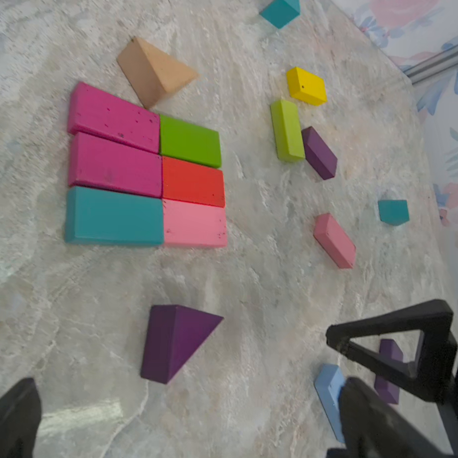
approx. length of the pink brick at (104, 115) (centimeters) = 6.2
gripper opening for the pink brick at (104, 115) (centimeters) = 2.8
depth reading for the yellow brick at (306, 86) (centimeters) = 39.8
